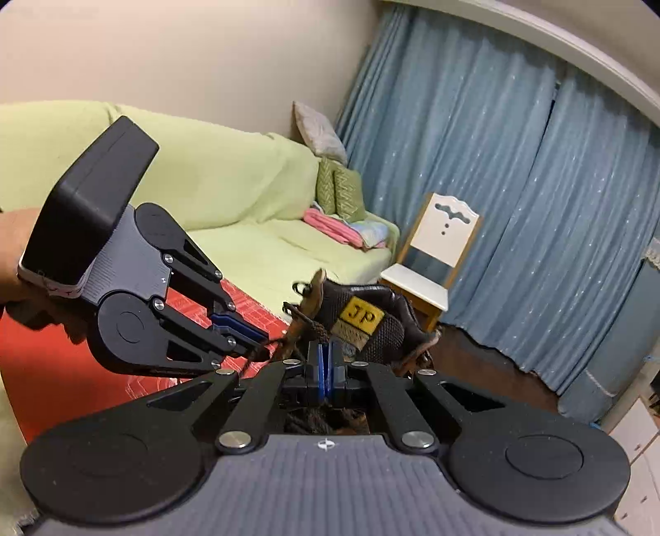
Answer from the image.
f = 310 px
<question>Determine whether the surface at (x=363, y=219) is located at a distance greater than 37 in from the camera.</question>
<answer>Yes</answer>
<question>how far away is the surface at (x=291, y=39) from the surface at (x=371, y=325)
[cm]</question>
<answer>197.5</answer>
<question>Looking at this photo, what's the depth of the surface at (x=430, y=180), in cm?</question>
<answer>216.8</answer>
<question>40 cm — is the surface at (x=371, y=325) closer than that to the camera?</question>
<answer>Yes</answer>
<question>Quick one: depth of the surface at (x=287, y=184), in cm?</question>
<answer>167.6</answer>
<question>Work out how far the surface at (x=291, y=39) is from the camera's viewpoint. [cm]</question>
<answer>144.9</answer>
